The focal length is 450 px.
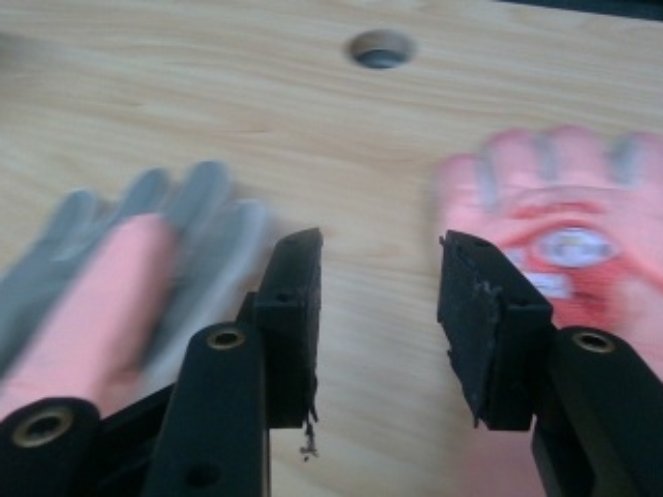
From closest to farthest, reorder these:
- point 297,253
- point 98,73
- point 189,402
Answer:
point 189,402 → point 297,253 → point 98,73

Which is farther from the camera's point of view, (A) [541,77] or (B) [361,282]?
(A) [541,77]

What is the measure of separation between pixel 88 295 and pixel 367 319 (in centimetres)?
11.7

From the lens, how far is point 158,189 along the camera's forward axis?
0.234 meters

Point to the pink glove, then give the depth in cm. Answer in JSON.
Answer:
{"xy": [583, 243], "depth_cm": 16.9}

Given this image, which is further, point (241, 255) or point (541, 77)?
point (541, 77)

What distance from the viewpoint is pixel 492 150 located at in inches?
8.93

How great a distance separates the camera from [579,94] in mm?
287

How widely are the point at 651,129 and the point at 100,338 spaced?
0.311m

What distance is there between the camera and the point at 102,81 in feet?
1.082

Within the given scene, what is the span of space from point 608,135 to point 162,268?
25.8 centimetres

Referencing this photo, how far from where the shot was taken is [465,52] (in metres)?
0.319

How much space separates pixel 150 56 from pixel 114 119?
7.0 centimetres

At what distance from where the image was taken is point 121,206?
0.227 meters

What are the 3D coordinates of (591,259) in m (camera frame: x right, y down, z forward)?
(0.097, 0.004, 0.166)

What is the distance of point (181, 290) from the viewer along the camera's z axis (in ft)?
0.634

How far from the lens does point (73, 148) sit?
291mm

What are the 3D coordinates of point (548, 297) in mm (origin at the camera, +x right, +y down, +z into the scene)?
(81, 18, 167)
